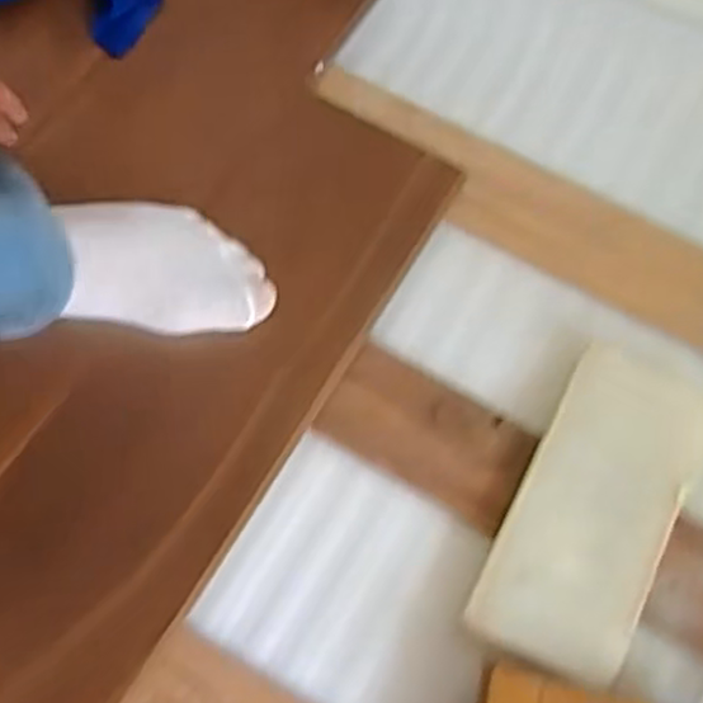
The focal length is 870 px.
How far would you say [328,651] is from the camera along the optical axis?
561 mm

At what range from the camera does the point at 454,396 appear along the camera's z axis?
2.091 feet

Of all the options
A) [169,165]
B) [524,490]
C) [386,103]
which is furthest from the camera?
[386,103]

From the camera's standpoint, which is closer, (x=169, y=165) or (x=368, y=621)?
(x=368, y=621)

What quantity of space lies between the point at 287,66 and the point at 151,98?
116mm

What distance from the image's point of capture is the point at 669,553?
1.975ft

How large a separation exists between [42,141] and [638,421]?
1.605 ft

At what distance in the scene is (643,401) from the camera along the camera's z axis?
0.638m

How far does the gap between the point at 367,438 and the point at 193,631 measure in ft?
0.593

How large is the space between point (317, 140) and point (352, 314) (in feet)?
0.510

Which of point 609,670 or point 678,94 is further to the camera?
point 678,94

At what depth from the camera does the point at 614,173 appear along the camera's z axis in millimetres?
762

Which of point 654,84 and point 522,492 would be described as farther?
point 654,84

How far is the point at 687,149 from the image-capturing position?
733 mm

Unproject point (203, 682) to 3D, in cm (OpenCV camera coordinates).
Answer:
(-9.5, 21.3, 54.0)

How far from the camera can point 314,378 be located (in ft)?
2.028

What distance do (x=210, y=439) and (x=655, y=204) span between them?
1.380 feet

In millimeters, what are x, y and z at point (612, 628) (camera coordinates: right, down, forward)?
(166, 179, 562)

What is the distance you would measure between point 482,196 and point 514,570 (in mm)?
301

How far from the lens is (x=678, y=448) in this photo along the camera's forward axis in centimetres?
62.6

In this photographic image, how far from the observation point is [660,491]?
2.006ft

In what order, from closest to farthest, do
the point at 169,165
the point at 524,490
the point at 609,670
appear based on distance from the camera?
the point at 609,670 → the point at 524,490 → the point at 169,165

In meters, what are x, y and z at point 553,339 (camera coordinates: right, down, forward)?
(0.146, -0.007, 0.653)
